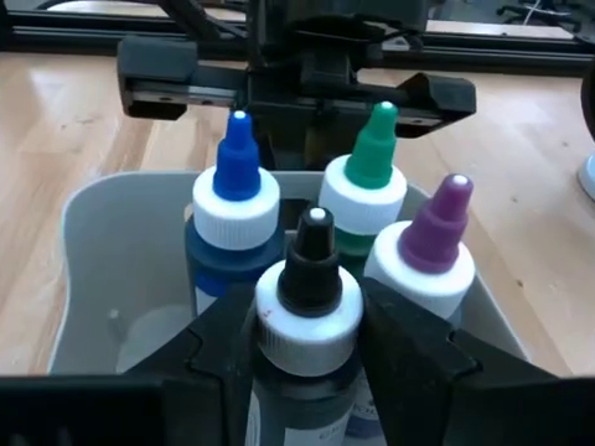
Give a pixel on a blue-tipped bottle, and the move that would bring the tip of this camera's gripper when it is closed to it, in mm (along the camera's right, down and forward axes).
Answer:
(236, 203), offset (-21, -25, 9)

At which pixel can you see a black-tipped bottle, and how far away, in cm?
[305, 309], 9.5 cm

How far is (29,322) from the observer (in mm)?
187

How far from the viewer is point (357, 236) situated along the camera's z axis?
0.426ft

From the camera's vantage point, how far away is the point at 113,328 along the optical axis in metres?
0.170

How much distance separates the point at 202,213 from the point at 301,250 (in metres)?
0.042

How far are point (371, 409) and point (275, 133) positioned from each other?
0.120 metres

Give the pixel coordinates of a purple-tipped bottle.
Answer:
(433, 248)

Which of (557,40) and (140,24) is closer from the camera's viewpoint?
(140,24)

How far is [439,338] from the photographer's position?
0.241ft

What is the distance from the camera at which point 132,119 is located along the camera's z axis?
1.069ft

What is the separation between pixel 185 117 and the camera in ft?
1.099

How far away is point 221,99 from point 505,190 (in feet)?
0.745

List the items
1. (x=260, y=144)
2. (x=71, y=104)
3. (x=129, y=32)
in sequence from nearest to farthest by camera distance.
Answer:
1. (x=260, y=144)
2. (x=71, y=104)
3. (x=129, y=32)

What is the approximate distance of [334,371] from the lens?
0.104 m

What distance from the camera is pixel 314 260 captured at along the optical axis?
0.090 meters

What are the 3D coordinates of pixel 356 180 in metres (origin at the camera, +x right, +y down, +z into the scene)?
(0.018, -0.013, 0.127)

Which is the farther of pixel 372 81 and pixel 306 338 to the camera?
pixel 372 81

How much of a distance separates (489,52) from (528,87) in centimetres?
5.9

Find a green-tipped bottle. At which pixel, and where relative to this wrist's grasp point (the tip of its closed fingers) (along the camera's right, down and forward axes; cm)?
[366,192], offset (1.9, -2.8, 1.7)

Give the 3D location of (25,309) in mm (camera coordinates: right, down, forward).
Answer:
(-136, 43, 191)
